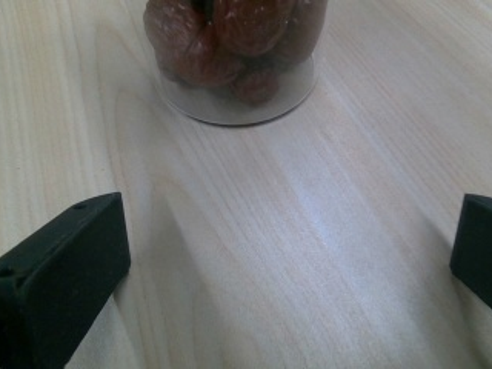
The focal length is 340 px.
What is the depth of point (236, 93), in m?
0.11
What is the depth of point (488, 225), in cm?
7.3
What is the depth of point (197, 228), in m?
0.10
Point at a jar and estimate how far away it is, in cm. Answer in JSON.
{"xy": [234, 45], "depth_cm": 9.2}
